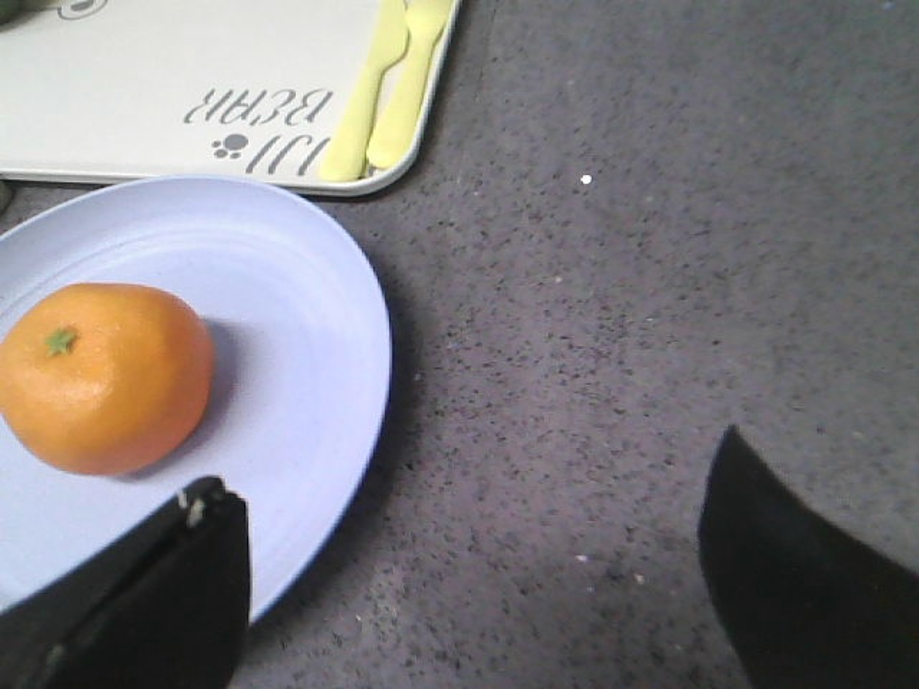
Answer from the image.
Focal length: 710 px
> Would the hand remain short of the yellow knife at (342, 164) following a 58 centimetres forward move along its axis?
No
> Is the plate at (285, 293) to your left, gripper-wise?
Yes
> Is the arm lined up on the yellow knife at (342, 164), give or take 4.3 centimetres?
No
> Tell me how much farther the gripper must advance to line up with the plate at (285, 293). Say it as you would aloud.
Twenty centimetres
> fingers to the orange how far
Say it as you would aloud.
Eighteen centimetres
